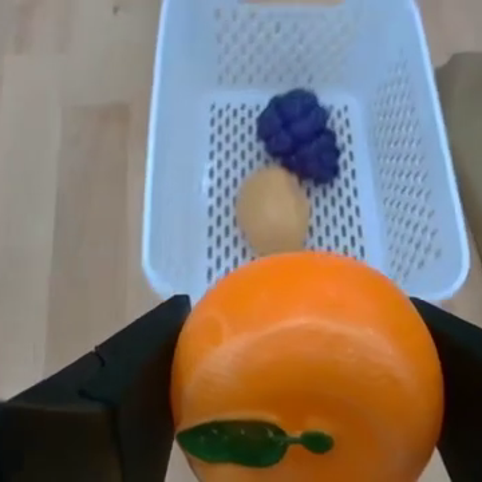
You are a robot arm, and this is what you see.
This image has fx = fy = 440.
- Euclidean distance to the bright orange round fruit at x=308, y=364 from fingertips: 3.8 centimeters
